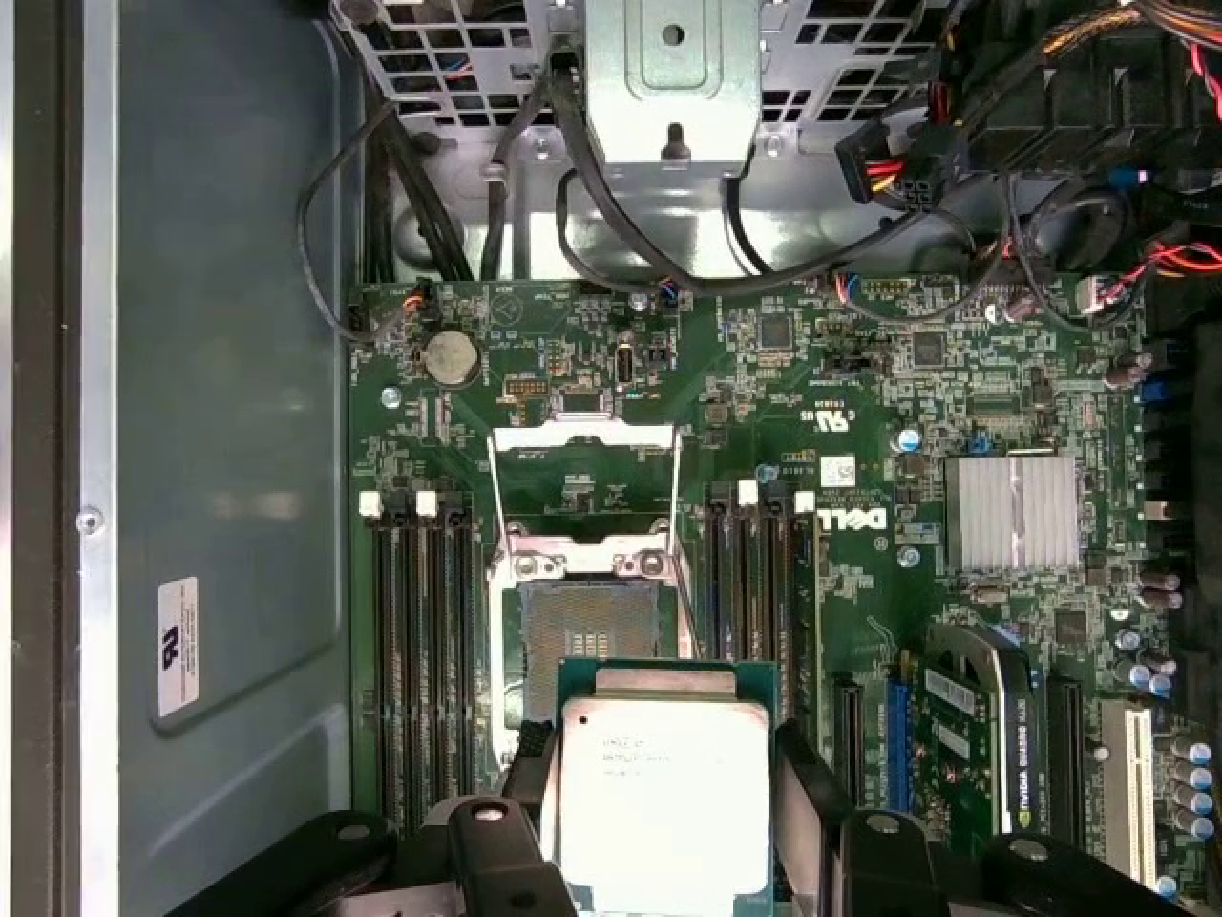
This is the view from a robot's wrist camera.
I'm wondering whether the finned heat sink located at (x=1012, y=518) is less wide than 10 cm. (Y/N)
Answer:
Y.
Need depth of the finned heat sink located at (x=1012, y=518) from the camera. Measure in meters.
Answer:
0.275 m.
